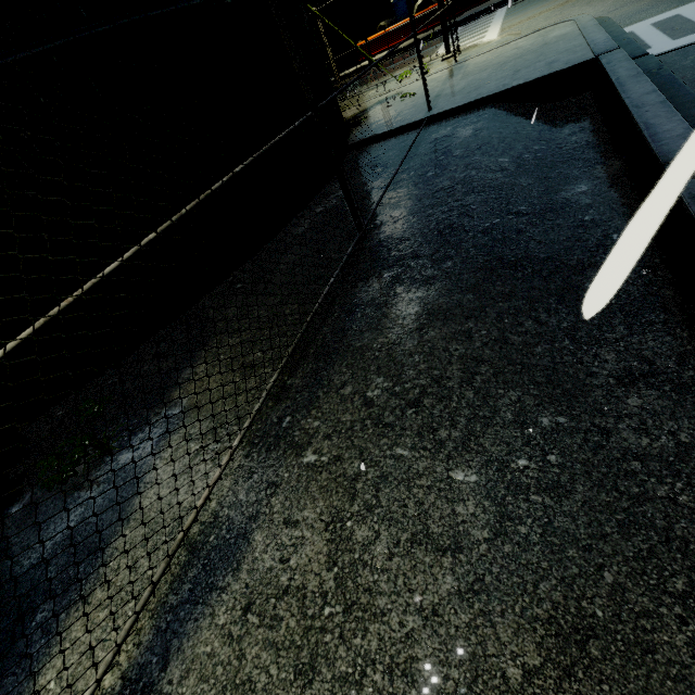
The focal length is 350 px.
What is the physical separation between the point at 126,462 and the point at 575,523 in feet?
11.0

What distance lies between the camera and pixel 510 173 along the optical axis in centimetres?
456

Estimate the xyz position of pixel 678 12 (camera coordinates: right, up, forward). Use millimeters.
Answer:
(6427, 6511, 6754)

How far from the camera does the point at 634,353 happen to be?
7.76ft

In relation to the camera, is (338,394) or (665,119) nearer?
(338,394)

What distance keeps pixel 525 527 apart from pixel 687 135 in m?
3.79

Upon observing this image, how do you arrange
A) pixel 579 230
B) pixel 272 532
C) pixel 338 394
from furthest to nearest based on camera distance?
pixel 579 230 > pixel 338 394 > pixel 272 532

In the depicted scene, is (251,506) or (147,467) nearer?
(251,506)

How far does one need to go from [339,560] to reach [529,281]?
2.60 meters

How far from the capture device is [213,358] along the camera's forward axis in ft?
12.4

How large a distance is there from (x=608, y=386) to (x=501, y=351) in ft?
2.23

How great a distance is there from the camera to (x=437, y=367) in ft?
8.27

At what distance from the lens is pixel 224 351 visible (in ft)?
12.5

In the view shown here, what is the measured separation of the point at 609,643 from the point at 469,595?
530 mm

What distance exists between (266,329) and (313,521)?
2.24 metres

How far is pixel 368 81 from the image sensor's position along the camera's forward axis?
1817 centimetres

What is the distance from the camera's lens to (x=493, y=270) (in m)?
3.17

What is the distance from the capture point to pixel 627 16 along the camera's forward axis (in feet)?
26.1

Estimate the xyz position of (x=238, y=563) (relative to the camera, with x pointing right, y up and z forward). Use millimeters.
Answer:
(-634, -1252, 2018)

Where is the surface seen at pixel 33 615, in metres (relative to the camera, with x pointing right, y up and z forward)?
(-2.07, -1.76, 2.29)

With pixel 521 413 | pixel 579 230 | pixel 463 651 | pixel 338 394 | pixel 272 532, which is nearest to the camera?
pixel 463 651

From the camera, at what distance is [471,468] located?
199 cm

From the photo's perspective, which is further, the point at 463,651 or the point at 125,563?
the point at 125,563
